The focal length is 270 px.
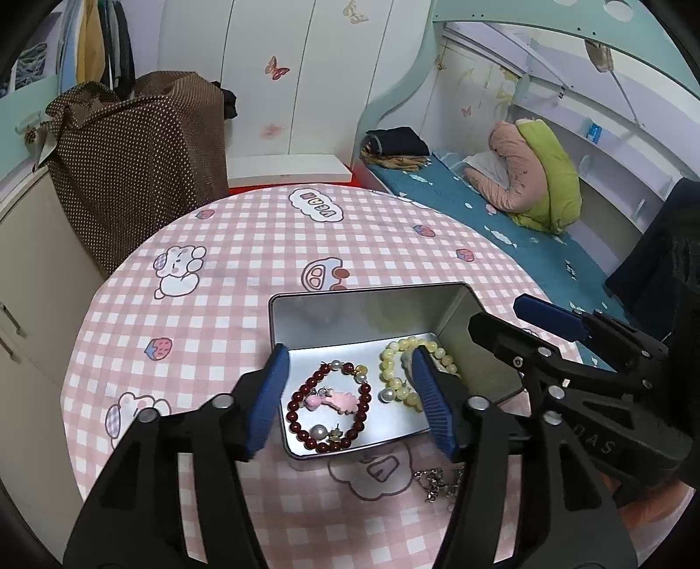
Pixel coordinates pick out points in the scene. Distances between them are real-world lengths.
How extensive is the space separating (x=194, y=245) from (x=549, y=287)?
43.75 inches

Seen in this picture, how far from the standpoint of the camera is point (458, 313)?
20.2 centimetres

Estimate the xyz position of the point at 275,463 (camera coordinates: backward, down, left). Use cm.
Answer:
(-14.0, 11.8, 4.8)

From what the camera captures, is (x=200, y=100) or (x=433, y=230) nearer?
(x=433, y=230)

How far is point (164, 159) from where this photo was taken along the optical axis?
19.76 inches

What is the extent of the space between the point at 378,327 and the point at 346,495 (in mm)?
127

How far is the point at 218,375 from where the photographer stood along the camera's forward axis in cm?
17.5

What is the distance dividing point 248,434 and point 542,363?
11.4cm

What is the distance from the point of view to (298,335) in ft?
0.615

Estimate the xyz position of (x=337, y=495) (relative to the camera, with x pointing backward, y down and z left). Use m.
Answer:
(-0.131, 0.136, 0.008)

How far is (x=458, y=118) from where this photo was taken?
1438mm

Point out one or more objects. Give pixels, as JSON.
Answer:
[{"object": "glossy dark-red bead bracelet", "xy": [301, 394]}]

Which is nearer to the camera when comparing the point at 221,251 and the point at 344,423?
the point at 344,423

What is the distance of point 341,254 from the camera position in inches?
11.76

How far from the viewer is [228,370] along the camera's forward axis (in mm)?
181

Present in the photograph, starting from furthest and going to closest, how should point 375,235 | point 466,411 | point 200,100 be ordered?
1. point 200,100
2. point 375,235
3. point 466,411

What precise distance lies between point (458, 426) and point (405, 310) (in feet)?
0.434

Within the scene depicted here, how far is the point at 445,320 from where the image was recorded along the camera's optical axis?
8.53 inches
